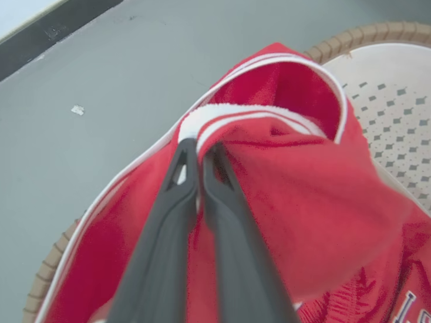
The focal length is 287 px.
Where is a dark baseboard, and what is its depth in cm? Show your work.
Location: (6, 55)
Opposite edges: (33, 20), (51, 47)
Span in pixels = sqrt((51 - 33)^2 + (47 - 20)^2) = 32 px
Actual span: about 4.0 cm
Distance from the camera = focal length * actual span / span in pixels = 287 * 4.0 / 32 = 35.9 cm
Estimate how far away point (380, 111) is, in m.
0.211
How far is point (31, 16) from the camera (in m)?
0.336
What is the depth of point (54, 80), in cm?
36.2
